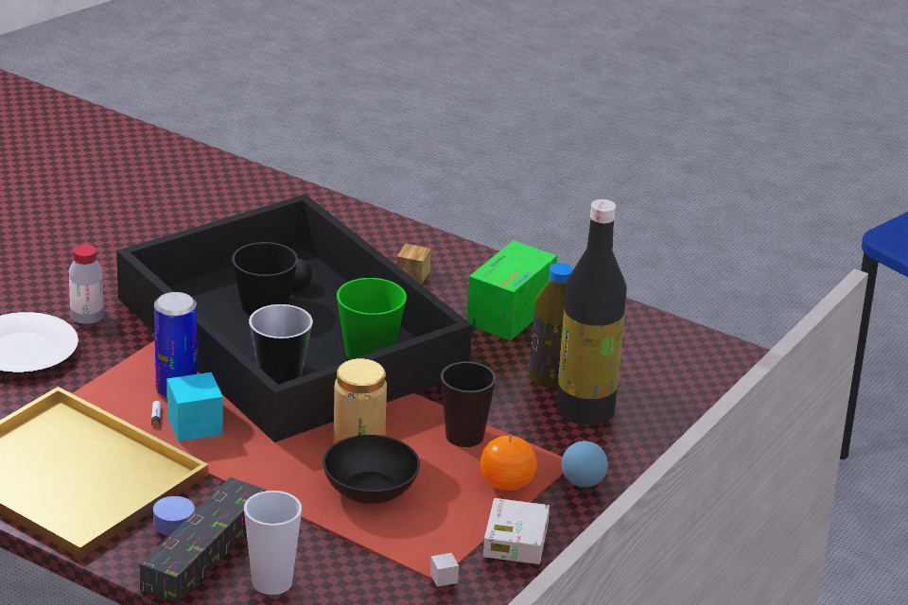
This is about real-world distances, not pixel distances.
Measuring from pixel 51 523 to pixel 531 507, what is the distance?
569 millimetres

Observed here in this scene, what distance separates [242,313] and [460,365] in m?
0.382

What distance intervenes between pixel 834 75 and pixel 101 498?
10.773 feet

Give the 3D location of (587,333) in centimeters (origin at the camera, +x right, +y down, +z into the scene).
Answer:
(16.7, 3.8, 312.4)

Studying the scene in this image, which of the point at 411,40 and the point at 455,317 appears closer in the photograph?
the point at 455,317

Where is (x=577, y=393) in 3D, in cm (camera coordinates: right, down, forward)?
(15.6, 11.6, 317.5)

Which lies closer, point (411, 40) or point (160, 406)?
point (160, 406)

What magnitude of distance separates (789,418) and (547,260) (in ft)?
1.399

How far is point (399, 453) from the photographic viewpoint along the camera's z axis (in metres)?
3.072

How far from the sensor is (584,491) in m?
3.074

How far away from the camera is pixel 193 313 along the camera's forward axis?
314.1 cm

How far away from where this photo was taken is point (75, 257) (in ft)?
10.844

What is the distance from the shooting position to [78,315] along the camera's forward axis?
131.48 inches

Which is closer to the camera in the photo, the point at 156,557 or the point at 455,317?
the point at 156,557

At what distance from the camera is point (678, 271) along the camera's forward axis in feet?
16.784

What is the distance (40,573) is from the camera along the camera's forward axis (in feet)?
13.740

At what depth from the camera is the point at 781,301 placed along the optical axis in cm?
503.6
